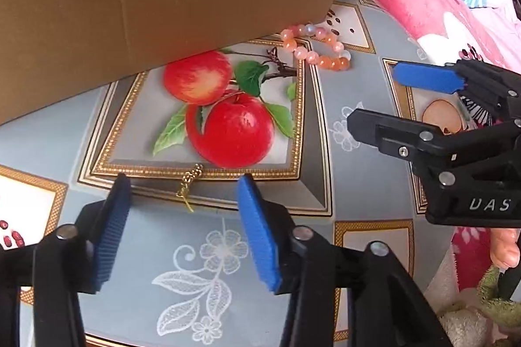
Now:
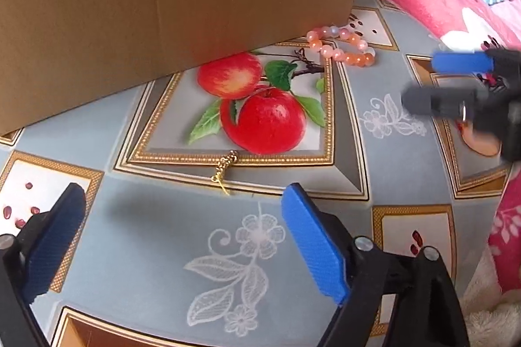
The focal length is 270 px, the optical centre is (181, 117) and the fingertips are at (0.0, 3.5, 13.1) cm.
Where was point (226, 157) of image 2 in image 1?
[191, 170]
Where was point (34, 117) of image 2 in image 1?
out of view
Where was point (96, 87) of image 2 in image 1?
[57, 88]
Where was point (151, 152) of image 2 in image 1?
[114, 163]
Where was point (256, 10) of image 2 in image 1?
[232, 10]
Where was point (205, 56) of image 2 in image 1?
[172, 55]
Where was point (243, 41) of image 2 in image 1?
[214, 40]
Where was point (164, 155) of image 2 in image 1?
[128, 168]
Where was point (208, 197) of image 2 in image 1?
[173, 212]
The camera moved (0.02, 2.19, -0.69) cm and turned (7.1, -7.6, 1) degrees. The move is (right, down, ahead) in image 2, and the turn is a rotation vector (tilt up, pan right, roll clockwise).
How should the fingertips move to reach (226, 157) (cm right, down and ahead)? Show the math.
Same point in image 1: (191, 170)
Lens distortion: small
Corrected for the turn = (191, 170) rotated by (-7.1, 7.6, -1) degrees = (230, 206)
Shift in y = 206 − 157 = 49 px
Pixels from centre = 206 − 117 = 89 px
Depth = (focal length × move down − pixels from centre × move ahead) / shift = (270 × 2.19 − 89 × (-0.69)) / 49 = (591.3 − (-61.41)) / 49 = 652.71 / 49 = 13.3 cm
Right of the camera = (x − centre x) × depth / focal length = (226 − 181) × 13.3 / 270 = 2.2 cm
Down from the camera = (y − centre y) × depth / focal length = (157 − 117) × 13.3 / 270 = 2.0 cm
From the fingertips = (right, down, depth) − fingertips = (2.2, 2.0, 13.3) − (0.0, 3.5, 13.1) = (2.2, -1.5, 0.2) cm
Would the fingertips close on that exact spot? maybe
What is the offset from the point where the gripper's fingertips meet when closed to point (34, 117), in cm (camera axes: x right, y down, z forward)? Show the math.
Same point in image 1: out of view, so can't triangulate
Estimated depth ≈ 15.1 cm
Right of the camera ≈ -9.1 cm
Down from the camera ≈ 0.0 cm
From the fingertips = (right, down, depth) − fingertips = (-9.1, 0.0, 15.1) − (0.0, 3.5, 13.1) = (-9.1, -3.5, 2.0) cm
Would the fingertips close on that exact spot? no
